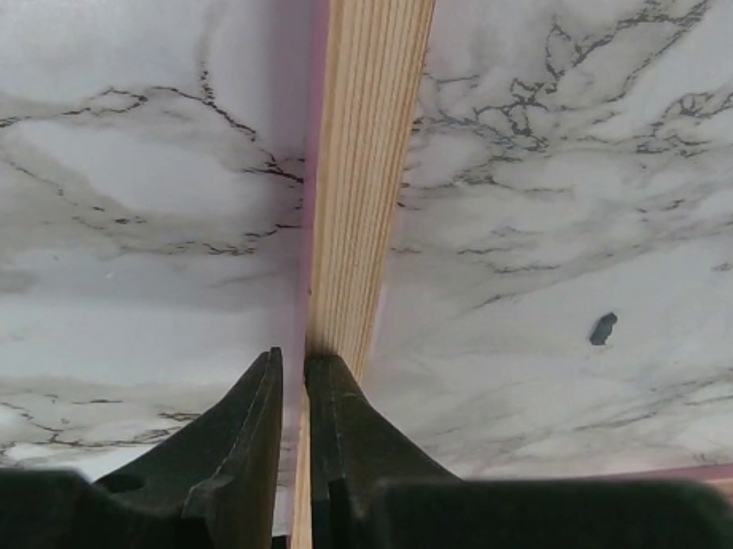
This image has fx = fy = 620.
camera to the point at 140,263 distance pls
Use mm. 143 mm
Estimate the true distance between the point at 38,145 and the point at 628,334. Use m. 0.17 m
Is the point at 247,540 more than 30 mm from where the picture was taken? yes
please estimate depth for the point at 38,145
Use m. 0.12 m
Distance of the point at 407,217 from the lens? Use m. 0.15 m
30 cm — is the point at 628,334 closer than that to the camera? yes
